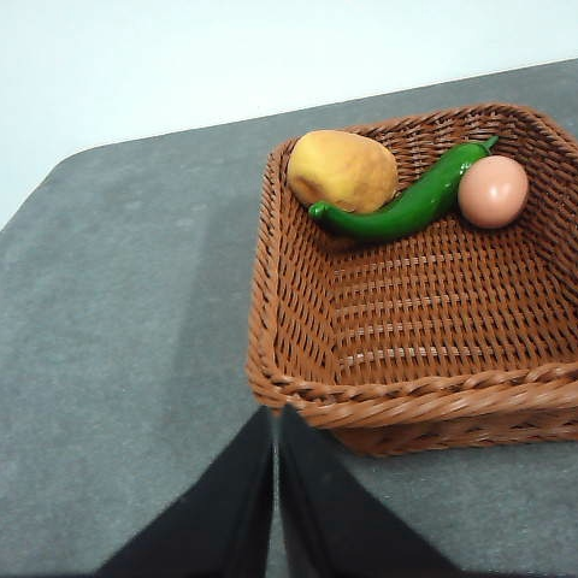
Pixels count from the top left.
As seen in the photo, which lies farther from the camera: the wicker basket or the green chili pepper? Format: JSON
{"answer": "green chili pepper"}
